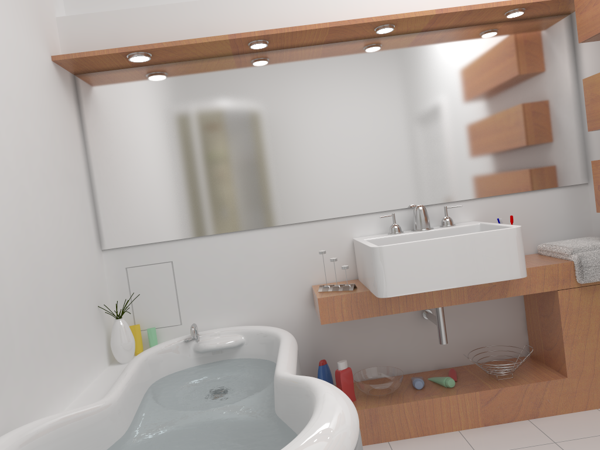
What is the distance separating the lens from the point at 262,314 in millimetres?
2701

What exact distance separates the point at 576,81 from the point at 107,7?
2436 mm

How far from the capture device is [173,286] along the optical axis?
2672 mm

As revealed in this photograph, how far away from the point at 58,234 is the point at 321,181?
49.5 inches

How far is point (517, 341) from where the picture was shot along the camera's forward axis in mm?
2776

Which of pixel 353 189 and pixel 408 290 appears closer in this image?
pixel 408 290

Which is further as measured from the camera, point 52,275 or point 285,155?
point 285,155

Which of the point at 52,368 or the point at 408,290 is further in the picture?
the point at 408,290

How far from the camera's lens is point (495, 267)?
2.19 metres

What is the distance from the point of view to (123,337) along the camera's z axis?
2.49 metres

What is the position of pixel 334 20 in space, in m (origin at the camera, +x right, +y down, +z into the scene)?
(0.17, -0.99, 2.51)

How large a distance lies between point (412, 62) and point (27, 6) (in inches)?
70.3

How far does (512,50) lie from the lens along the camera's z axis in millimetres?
2695

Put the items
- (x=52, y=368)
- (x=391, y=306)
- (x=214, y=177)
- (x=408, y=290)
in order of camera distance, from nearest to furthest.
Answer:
1. (x=52, y=368)
2. (x=408, y=290)
3. (x=391, y=306)
4. (x=214, y=177)

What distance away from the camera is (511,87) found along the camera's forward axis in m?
2.70

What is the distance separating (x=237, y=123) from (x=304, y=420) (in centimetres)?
159

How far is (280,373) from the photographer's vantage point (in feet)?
5.89

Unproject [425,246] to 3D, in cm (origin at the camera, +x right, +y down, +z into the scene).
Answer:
(52, 9, 217)

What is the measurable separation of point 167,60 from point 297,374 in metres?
1.62

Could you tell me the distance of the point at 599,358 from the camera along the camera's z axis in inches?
95.6

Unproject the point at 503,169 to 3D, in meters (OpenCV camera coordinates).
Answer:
(1.06, -0.29, 2.72)

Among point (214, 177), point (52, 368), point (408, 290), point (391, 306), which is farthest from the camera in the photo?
point (214, 177)

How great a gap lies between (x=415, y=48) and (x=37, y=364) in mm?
2226
